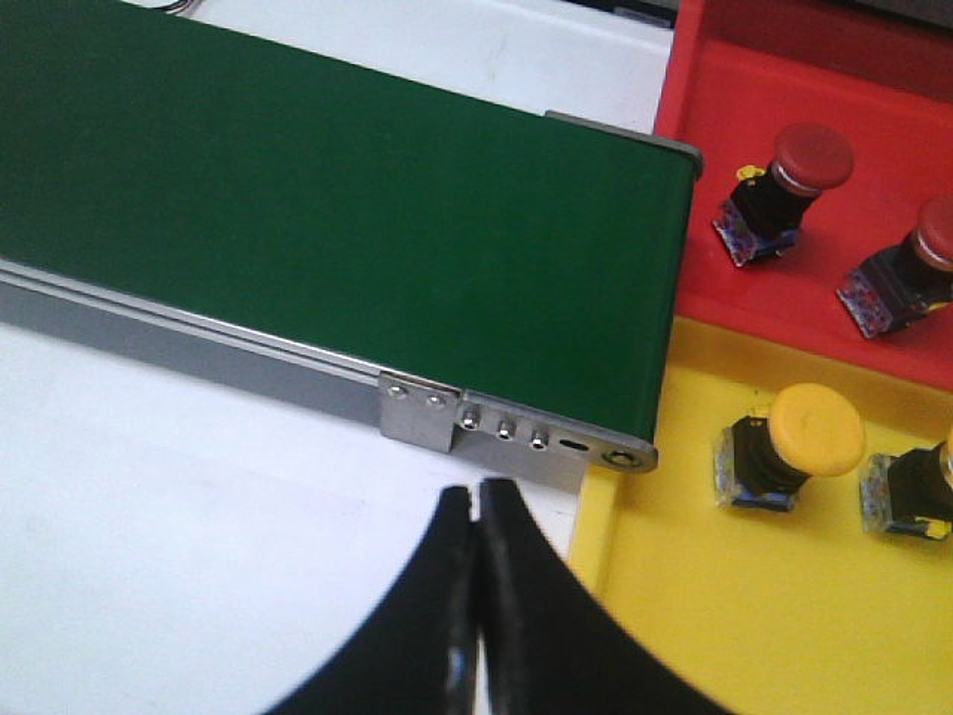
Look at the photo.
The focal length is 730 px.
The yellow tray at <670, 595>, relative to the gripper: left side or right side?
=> Going by the photo, right.
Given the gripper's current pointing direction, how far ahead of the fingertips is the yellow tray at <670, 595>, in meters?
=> The yellow tray at <670, 595> is 0.166m ahead.
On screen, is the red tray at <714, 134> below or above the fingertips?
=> In the photo, the red tray at <714, 134> is above the fingertips.
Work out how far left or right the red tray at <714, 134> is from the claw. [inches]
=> Should be 5.6in right.
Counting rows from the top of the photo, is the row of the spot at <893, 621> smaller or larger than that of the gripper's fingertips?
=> The row number is larger for the spot at <893, 621>.
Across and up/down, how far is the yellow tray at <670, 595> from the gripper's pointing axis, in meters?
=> Move the gripper 0.083m right and 0.146m down.
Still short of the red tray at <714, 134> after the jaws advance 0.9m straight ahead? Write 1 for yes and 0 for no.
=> 0
